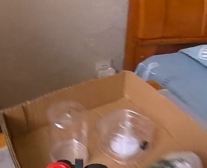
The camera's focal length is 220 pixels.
* **the cardboard box at [73, 96] depth from viewpoint (cm):** 37.9
* **point [20, 161] ↔ point [16, 61] distance (cm):** 61.9
* **sensor-to-point [19, 43] distance (cm):** 80.7
* **the cardboard box at [73, 96] to point [76, 102] dist (cm):** 1.2
